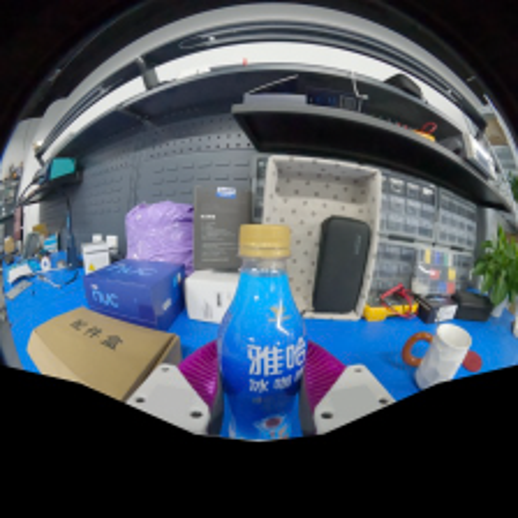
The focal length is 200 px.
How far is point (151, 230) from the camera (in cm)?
46.4
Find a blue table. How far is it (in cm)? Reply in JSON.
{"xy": [371, 348], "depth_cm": 31.7}
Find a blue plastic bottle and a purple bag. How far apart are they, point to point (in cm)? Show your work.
Blue plastic bottle: pixel (262, 343), depth: about 9.2 cm
Purple bag: pixel (160, 232), depth: about 46.4 cm
Offset across the image: about 27.4 cm
Depth offset = 46.4 - 9.2 = 37.2 cm
Straight-line distance = sqrt(offset across the image^2 + depth offset^2) = sqrt(27.4^2 + 37.2^2) = 46.2 cm
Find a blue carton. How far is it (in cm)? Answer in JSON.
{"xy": [135, 290], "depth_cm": 30.1}
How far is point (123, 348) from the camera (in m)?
0.19
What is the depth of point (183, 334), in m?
0.36
